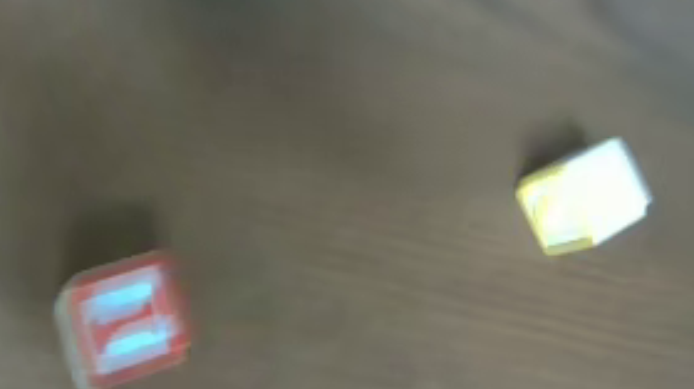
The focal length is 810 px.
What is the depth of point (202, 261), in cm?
28.1
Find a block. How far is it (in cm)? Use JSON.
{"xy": [586, 194], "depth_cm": 30.3}
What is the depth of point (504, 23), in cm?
35.1
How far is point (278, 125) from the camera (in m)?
0.303
